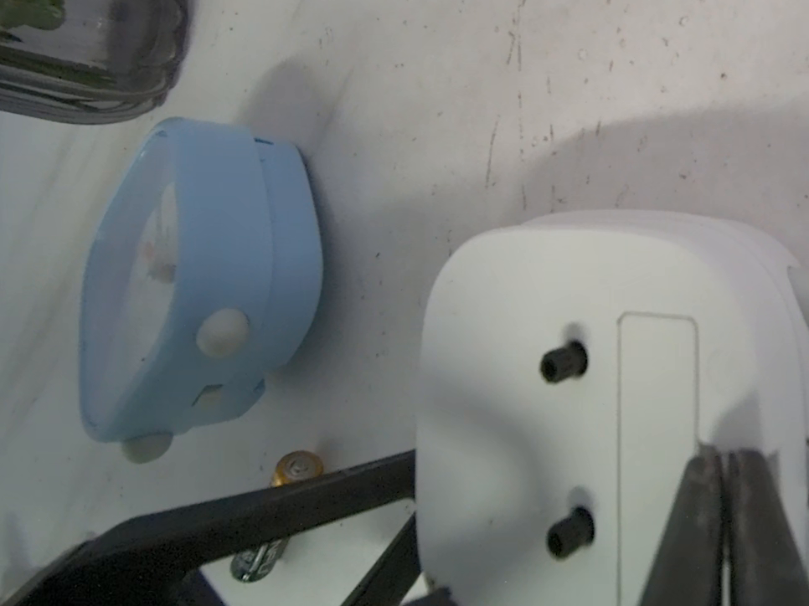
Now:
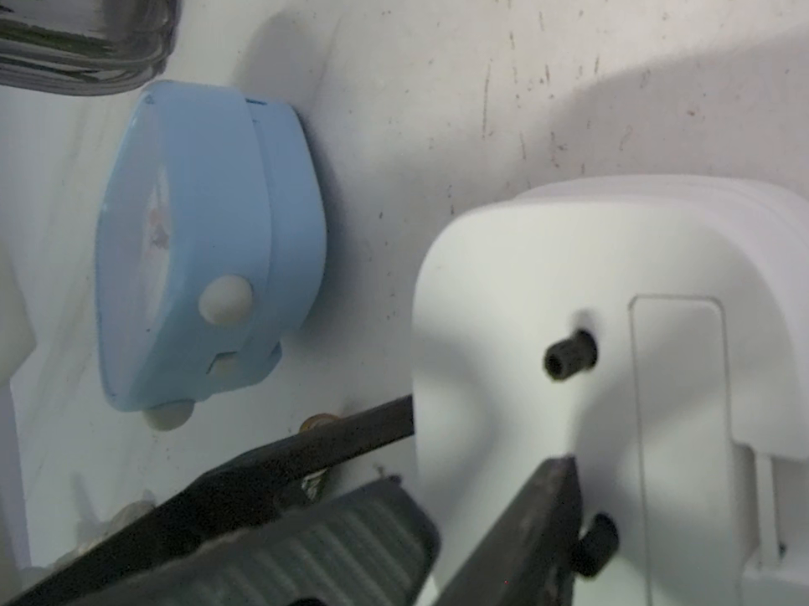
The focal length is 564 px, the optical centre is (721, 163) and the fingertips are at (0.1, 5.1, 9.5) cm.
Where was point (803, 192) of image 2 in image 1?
[775, 235]
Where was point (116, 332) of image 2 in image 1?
[100, 362]
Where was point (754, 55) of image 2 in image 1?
[741, 129]
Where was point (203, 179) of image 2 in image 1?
[209, 213]
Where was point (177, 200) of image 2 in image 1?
[184, 231]
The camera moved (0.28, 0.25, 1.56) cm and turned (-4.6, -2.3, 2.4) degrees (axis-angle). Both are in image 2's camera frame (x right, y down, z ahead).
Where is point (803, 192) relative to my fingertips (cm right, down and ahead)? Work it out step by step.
Match in image 1: (775, 235)
Lens distortion: small, but non-square pixels can throw off triangulation
Depth ~ 11.9 cm
Right of the camera = (x - centre x) * depth / focal length = (803 - 721) * 11.9 / 564 = 1.7 cm
Down from the camera = (y - centre y) * depth / focal length = (192 - 163) * 11.9 / 564 = 0.6 cm
From the fingertips = (right, down, depth) - fingertips = (1.7, 0.6, 11.9) - (0.1, 5.1, 9.5) = (1.6, -4.5, 2.4) cm
Is that point where the fingertips would close? no
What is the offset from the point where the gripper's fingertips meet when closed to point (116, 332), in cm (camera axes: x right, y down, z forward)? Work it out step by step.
Match in image 1: (100, 362)
Lens distortion: small
With the camera's turn undone = (100, 362) rotated by (4.6, 2.3, -2.4) degrees = (170, 329)
Disparity in x = 170 - 116 = 54 px
Pixels from centre = 170 - 721 = -551 px
Depth = (focal length * move right - pixels from centre * move ahead) / disparity = (564 * 0.28 - (-551) * 1.56) / 54 = (157.92 - (-859.56)) / 54 = 1017.48 / 54 = 18.8 cm
Right of the camera ~ -20.3 cm
Down from the camera ~ 5.3 cm
From the fingertips = (right, down, depth) - fingertips = (-20.3, 5.3, 18.8) - (0.1, 5.1, 9.5) = (-20.4, 0.2, 9.3) cm
Is that point where the fingertips would close? no
